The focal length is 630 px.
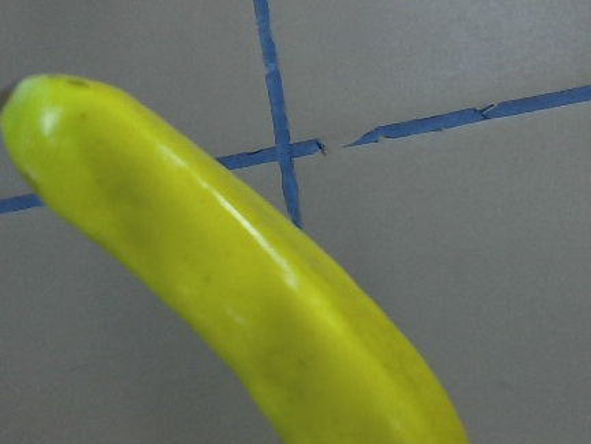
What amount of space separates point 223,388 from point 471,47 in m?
0.26

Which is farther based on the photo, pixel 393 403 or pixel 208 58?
pixel 208 58

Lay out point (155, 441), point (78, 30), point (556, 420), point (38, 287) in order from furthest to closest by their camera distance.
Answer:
point (78, 30)
point (38, 287)
point (155, 441)
point (556, 420)

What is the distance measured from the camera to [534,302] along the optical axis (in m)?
0.36

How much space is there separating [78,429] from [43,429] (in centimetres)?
2.3

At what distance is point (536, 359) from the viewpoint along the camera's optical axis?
347mm

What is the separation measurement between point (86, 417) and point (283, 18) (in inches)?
11.23

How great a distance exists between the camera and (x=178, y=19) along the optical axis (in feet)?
1.48

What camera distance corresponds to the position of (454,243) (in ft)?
1.23

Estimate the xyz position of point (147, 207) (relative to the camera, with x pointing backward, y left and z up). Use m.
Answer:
(-0.126, 0.029, 0.003)

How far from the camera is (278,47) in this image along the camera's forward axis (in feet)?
1.42

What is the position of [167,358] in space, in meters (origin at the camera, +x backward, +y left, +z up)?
(-0.390, 0.077, -0.083)

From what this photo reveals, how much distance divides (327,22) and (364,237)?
0.15m

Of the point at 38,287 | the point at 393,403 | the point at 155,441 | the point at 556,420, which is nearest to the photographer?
the point at 393,403

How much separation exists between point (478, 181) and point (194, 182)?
286 mm

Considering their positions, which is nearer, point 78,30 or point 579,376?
point 579,376

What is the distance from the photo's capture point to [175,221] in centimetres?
12.5

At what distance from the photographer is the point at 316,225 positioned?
0.39 m

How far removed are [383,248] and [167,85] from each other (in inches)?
7.30

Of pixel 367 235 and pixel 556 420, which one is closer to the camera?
pixel 556 420

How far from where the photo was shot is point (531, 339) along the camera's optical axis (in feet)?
1.15

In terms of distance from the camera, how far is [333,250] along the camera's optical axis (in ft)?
1.27

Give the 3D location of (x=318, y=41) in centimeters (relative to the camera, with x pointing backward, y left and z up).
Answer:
(-42.7, -1.5, 12.0)
